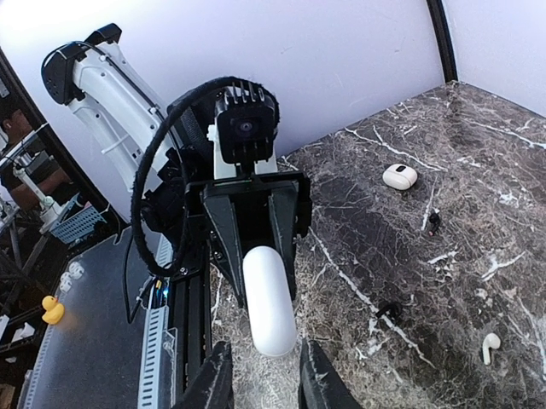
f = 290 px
If a push sent the white earbud at (491, 341) sliding toward the small white pod at (271, 317), which direction would it head from the camera's viewpoint, right or left?
A: right
B: left
B
Asked to hand over the right-hand one of the two as seen in the picture, which would you give, the small white pod at (271, 317) or the white earbud at (491, 341)?
A: the white earbud
B: the small white pod
A
After a vertical flip of this frame, where would the white charging case at (398, 176) appear: right or left?
A: left
B: right
B
If this photo were printed mirror-reversed across a two-page spread, which page would the white charging case at (398, 176) be on, left or right?
A: right
B: left
B
